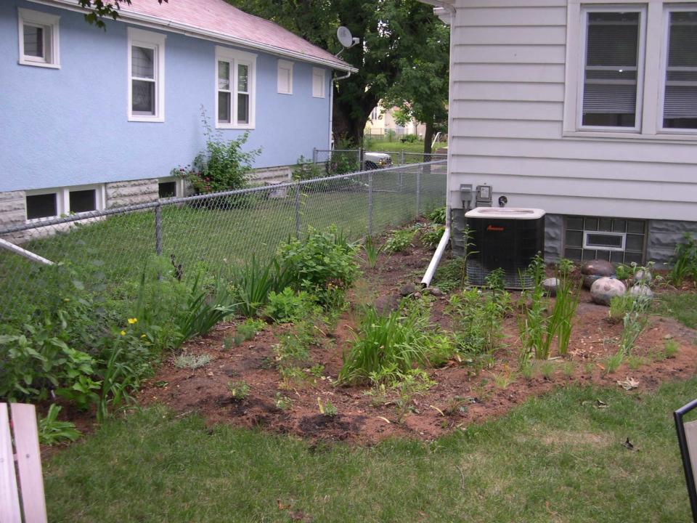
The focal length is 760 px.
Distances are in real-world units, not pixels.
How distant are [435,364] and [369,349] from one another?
1.97ft

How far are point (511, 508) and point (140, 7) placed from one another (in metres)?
11.1

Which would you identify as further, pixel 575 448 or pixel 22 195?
pixel 22 195

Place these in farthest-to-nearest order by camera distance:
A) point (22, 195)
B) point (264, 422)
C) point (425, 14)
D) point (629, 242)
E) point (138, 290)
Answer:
point (425, 14)
point (22, 195)
point (629, 242)
point (138, 290)
point (264, 422)

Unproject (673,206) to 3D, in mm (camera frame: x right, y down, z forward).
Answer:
(3469, -585, 8070)

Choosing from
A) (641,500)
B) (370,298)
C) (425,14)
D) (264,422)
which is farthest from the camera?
(425,14)

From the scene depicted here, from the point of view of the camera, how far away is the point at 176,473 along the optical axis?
382 cm

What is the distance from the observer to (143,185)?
13.2 metres

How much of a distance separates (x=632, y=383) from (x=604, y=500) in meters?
1.55

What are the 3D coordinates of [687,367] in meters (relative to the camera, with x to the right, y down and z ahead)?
(2.36, 0.74, 5.28)

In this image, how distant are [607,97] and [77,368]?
6290 millimetres

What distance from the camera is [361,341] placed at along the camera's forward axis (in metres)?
5.09

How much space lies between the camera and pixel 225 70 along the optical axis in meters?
15.9

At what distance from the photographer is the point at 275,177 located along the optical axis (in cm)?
1814

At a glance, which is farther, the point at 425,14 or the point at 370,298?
the point at 425,14

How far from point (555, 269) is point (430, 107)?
16.0 meters

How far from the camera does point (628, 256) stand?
8445 mm

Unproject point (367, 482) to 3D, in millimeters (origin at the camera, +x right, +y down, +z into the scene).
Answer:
(92, 1099, 3758)

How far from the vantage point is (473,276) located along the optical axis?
759 cm

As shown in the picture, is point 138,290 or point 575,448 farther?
point 138,290

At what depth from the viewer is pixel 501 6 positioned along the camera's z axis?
8.12m

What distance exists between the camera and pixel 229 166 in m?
14.9

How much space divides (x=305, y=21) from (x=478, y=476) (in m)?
23.0
